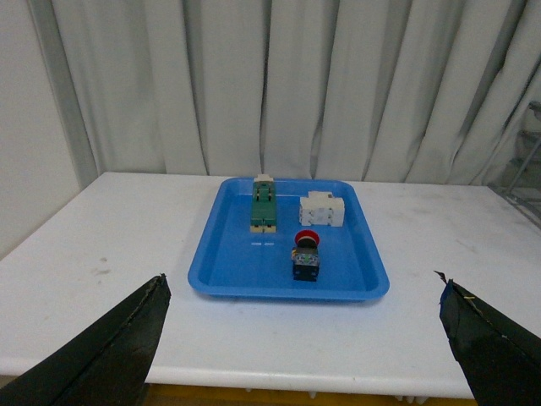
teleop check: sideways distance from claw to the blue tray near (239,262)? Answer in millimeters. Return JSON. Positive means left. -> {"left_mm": 54}
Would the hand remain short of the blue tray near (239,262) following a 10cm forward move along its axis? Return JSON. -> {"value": true}
